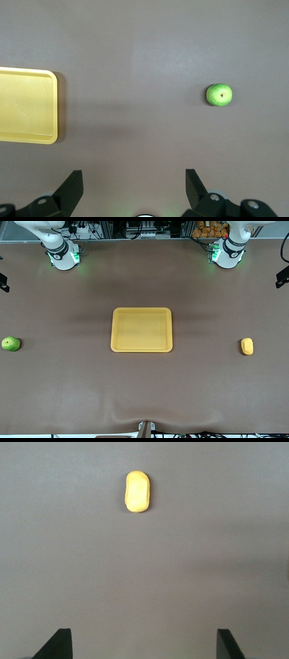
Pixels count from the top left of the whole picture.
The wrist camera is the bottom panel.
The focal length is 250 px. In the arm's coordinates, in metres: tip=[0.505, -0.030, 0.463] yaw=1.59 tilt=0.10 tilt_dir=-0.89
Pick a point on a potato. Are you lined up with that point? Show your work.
Potato: at (137, 492)
Spot straight below the gripper: (170, 549)
Gap right in the picture: about -0.070 m
Gap up in the picture: about 0.136 m
Picture right, in the arm's axes = (cos(yaw), sin(yaw)) = (cos(1.59), sin(1.59)) = (-0.019, 1.000)
Picture up, in the arm's axes = (-sin(yaw), cos(yaw)) = (-1.000, -0.019)
Move = gap right * picture right + gap up * picture up = -0.070 * (-0.019, 1.000) + 0.136 * (-1.000, -0.019) = (-0.135, -0.073) m
New position = tip + move = (0.505, -0.030) + (-0.135, -0.073) = (0.370, -0.103) m
Length of the move = sqrt((-0.135)^2 + (-0.073)^2) = 0.153 m
Lined up (within 0.02 m)? 0.153 >= 0.02, so no
